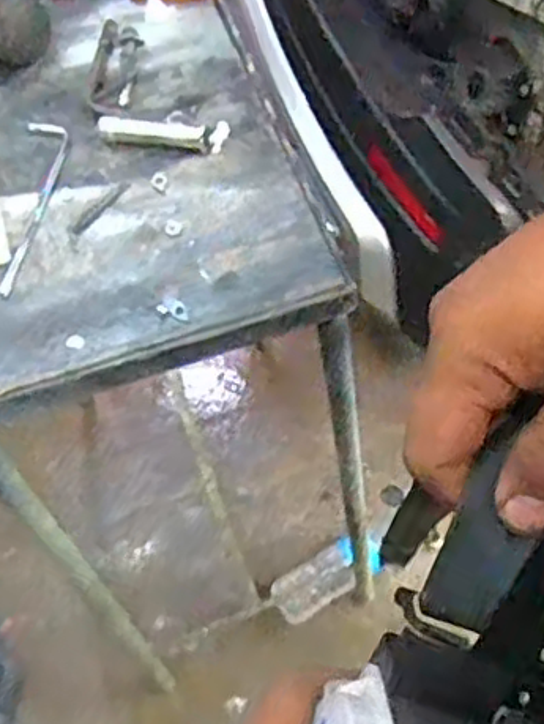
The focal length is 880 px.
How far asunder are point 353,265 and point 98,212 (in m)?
0.747

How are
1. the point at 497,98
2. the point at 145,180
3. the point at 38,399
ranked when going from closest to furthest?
1. the point at 38,399
2. the point at 145,180
3. the point at 497,98

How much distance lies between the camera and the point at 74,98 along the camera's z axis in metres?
0.781

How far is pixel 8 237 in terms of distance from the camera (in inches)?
28.19

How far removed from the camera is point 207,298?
68.2cm

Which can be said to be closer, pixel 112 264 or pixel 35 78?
pixel 112 264

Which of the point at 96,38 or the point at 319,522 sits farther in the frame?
the point at 319,522

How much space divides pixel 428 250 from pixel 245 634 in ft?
2.201

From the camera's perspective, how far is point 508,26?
1162 mm

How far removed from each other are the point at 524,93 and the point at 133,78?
2.208ft

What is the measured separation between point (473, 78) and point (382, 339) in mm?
436

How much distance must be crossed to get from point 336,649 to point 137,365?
35.32 inches

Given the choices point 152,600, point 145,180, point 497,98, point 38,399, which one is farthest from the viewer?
point 152,600

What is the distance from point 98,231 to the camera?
71.7cm

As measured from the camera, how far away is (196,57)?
80.7 centimetres

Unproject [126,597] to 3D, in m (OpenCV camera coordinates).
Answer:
(-0.226, 0.372, 1.434)

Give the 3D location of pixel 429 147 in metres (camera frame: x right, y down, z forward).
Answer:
(0.229, -0.311, 1.251)

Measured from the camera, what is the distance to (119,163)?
0.755 metres

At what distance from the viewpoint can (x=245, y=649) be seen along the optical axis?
140.3 cm

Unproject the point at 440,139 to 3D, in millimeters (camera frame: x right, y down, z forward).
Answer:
(242, -319, 1235)

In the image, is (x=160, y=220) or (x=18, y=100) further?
(x=18, y=100)

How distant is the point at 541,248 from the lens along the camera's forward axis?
28.4 cm

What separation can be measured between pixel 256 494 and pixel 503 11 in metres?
0.847
